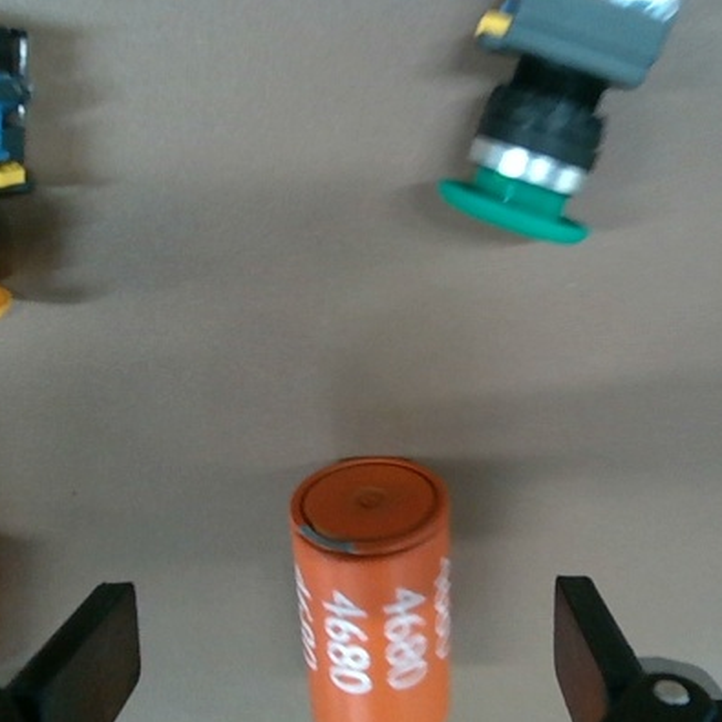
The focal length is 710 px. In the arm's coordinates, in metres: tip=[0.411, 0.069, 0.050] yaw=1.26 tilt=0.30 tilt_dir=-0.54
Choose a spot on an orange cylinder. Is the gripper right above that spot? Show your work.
Orange cylinder: pixel (371, 516)
Where the gripper would land: (365, 510)
Gap right in the image ≈ 0.001 m
Gap up in the image ≈ -0.003 m
Image right, in the arm's axes = (cos(yaw), sin(yaw)) = (cos(1.26), sin(1.26)) = (0.306, 0.952)
Image up, in the arm's axes = (-sin(yaw), cos(yaw)) = (-0.952, 0.306)
Move = gap right * image right + gap up * image up = 0.001 * (0.306, 0.952) + (-0.003) * (-0.952, 0.306) = (0.003, 0.000) m
Goal = tip + move = (0.411, 0.069) + (0.003, 0.000) = (0.414, 0.069) m
Distance to move = sqrt(0.003^2 + 0.000^2) = 0.003 m
Lined up (within 0.02 m)? 0.003 < 0.02, so yes
